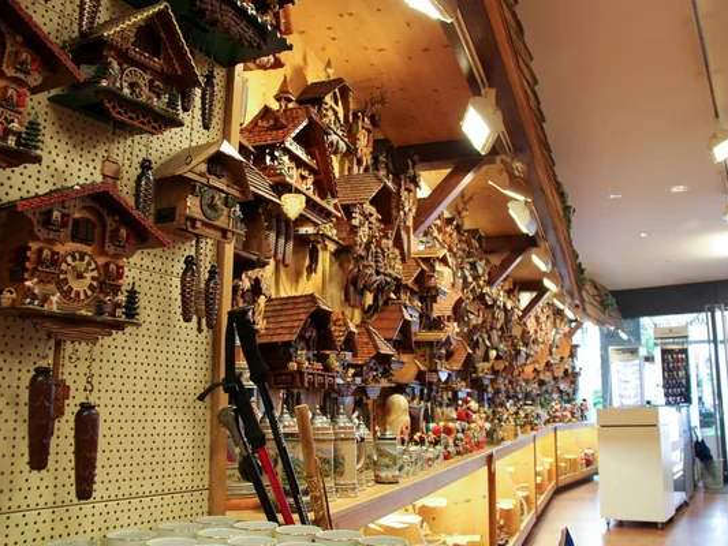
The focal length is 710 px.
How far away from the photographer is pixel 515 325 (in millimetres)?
10013

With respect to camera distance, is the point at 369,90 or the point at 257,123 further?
the point at 369,90

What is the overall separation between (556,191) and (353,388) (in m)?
3.55

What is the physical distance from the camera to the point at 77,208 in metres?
1.63

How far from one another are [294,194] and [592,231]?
7627 millimetres

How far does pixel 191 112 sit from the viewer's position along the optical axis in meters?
2.23

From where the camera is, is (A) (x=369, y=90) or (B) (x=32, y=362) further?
(A) (x=369, y=90)

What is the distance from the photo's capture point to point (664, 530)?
7.37 meters

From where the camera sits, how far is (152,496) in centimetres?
196

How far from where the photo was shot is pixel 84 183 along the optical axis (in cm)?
176

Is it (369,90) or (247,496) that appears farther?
(369,90)

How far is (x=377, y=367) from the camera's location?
4.26 metres

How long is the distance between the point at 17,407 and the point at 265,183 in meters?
1.35

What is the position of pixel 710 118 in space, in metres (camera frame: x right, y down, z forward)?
(2.92, -1.31, 5.91)

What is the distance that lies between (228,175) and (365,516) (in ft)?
4.31

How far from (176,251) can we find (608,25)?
11.6 ft

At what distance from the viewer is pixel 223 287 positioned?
229cm

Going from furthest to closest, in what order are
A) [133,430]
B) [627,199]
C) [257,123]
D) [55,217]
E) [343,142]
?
[627,199]
[343,142]
[257,123]
[133,430]
[55,217]

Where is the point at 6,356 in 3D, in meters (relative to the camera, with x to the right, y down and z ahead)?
(-0.80, 0.19, 1.60)

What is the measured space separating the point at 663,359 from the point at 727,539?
5.65m

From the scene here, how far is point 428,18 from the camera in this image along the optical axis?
3.67 metres

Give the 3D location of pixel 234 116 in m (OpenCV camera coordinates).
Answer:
(-0.44, -0.53, 2.40)

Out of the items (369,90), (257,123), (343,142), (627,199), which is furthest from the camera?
(627,199)
